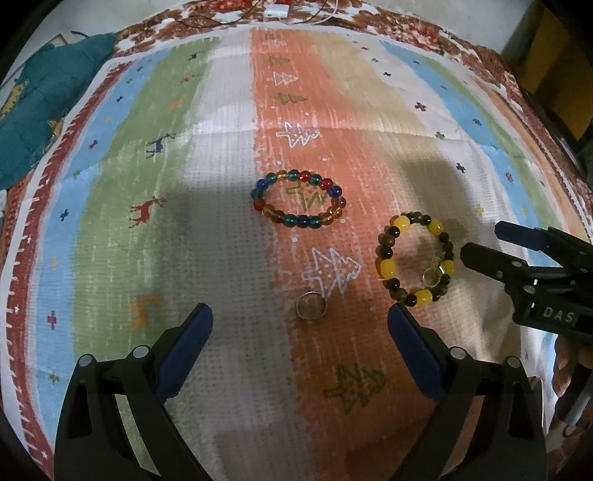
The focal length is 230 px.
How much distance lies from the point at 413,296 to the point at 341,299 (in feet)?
0.183

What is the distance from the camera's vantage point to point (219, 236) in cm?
15.6

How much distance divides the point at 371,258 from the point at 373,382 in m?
0.090

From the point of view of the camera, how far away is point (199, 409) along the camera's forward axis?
4.18 inches

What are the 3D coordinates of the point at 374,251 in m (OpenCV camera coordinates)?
(0.055, 0.005, 0.164)

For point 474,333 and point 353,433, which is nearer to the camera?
point 353,433

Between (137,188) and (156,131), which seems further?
(156,131)

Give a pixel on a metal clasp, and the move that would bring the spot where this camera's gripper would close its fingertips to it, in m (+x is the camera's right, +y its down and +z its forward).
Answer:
(441,269), offset (0.116, -0.014, 0.032)

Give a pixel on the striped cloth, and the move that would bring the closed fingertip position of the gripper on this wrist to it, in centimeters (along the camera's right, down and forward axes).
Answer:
(208, 229), offset (-6.7, -4.5, 2.6)

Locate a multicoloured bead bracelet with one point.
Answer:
(298, 199)

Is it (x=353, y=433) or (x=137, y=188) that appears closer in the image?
(x=353, y=433)

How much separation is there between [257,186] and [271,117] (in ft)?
0.310

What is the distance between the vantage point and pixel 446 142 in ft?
0.758

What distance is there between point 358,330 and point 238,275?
88 millimetres

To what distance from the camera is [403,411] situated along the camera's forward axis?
0.118 m

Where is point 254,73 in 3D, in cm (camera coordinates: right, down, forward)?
(-6.4, -24.0, 24.9)

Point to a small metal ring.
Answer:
[311,306]

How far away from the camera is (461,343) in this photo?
0.140 m

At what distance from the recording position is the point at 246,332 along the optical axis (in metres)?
0.132

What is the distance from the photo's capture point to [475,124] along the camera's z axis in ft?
0.893

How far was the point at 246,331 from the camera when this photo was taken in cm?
13.3

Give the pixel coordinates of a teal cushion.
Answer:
[40, 107]
